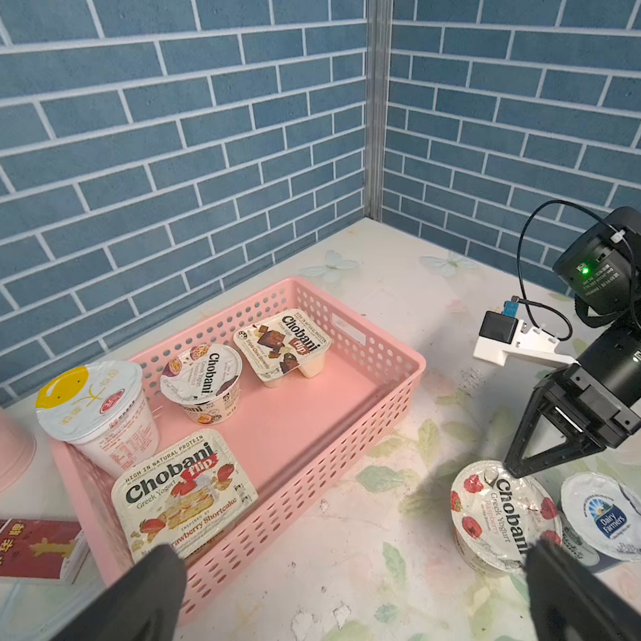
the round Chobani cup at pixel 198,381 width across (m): 0.09
